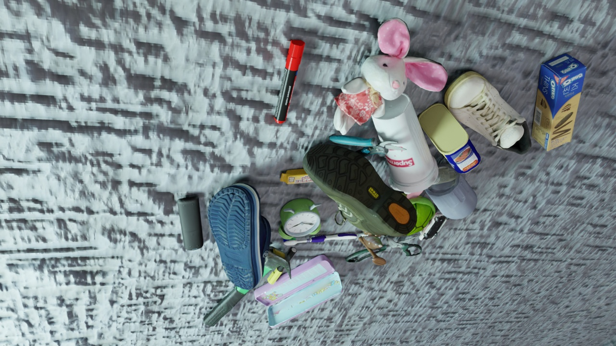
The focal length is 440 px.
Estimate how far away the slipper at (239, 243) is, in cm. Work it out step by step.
Opposite edges: (226, 186), (257, 284)
True size across the view ≈ 20.6 cm
Size in the image = √((257 - 226)² + (284 - 186)²) = 103 px
Depth = focal length · true size / size in the image = 440 · 20.6 / 103 = 88.0 cm
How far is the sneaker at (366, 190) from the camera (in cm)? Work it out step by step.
Opposite edges: (312, 146), (405, 235)
True size across the view ≈ 25.0 cm
Size in the image = √((405 - 312)² + (235 - 146)²) = 129 px
Depth = focal length · true size / size in the image = 440 · 25.0 / 129 = 85.3 cm
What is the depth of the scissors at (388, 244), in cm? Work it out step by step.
Opposite edges: (345, 257), (422, 249)
True size across the view ≈ 19.7 cm
Size in the image = √((422 - 345)² + (257 - 249)²) = 77 px
Depth = focal length · true size / size in the image = 440 · 19.7 / 77 = 112.6 cm
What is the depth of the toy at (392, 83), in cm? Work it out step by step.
Opposite edges: (333, 123), (446, 71)
True size across the view ≈ 20.2 cm
Size in the image = √((446 - 333)² + (123 - 71)²) = 124 px
Depth = focal length · true size / size in the image = 440 · 20.2 / 124 = 71.7 cm
